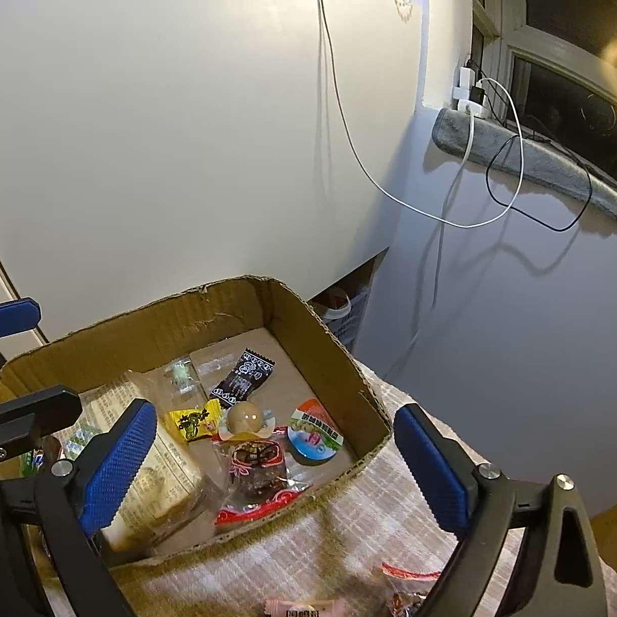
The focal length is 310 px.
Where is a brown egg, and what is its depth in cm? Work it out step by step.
Position in the image: (244, 417)
Edges: (226, 418), (262, 415)
Size in pixels = √((262 − 226)² + (418 − 415)²) = 36 px
True size ≈ 2.5 cm
Distance = focal length × true size ÷ size in pixels = 310 × 2.5 ÷ 36 = 21.5 cm
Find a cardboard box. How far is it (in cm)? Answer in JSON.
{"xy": [190, 322], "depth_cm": 25.6}
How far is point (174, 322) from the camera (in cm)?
24.8
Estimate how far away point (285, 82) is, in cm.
25.1
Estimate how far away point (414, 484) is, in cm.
18.6
